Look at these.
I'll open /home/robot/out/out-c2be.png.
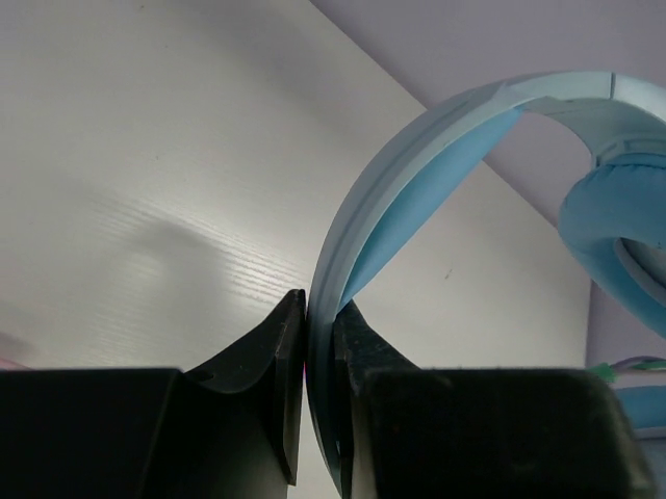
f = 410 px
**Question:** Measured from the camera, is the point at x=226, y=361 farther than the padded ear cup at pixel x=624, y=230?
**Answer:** no

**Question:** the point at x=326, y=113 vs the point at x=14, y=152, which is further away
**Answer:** the point at x=326, y=113

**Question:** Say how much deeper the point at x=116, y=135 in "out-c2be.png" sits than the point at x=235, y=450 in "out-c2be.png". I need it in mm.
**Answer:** 230 mm

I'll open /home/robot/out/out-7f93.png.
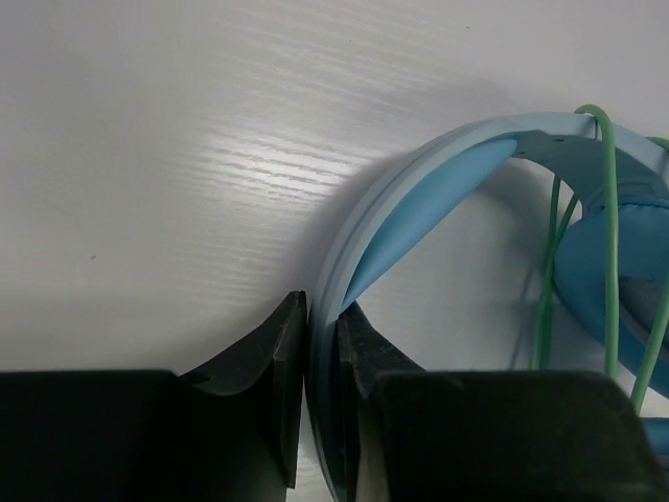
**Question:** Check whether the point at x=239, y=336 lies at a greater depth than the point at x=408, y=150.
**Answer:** no

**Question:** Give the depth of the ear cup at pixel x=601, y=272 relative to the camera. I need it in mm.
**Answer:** 169 mm

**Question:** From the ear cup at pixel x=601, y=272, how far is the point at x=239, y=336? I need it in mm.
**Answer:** 149 mm

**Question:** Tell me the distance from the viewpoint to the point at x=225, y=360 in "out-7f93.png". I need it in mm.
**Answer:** 85 mm

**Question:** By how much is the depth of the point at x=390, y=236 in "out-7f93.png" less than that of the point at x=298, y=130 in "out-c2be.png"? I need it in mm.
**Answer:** 259 mm

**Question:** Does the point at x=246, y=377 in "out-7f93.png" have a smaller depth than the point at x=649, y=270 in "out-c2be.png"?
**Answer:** yes

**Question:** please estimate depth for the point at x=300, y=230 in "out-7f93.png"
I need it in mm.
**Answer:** 157 mm

